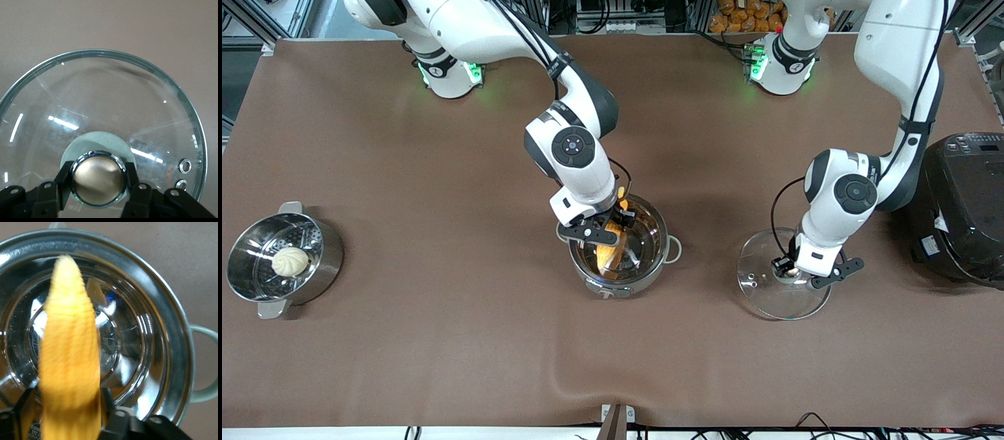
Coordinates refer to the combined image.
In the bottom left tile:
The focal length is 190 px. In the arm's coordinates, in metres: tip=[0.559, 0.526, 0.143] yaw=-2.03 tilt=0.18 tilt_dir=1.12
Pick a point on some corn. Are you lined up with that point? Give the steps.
Corn: pixel (69, 345)
Where the gripper would land: (68, 395)
Offset right in the picture ≈ 0.001 m
Offset up in the picture ≈ 0.044 m
Picture right, in the arm's axes = (cos(yaw), sin(yaw)) = (cos(-2.03), sin(-2.03)) = (-0.443, -0.896)
Picture up, in the arm's axes = (-sin(yaw), cos(yaw)) = (0.896, -0.443)
Move = offset right · picture right + offset up · picture up = 0.001 · (-0.443, -0.896) + 0.044 · (0.896, -0.443) = (0.039, -0.020) m
New position = tip + move = (0.559, 0.526) + (0.039, -0.020) = (0.598, 0.506) m
Length of the move = √(0.039² + (-0.020)²) = 0.044 m
Lined up (within 0.02 m)? 0.044 ≥ 0.02, so no
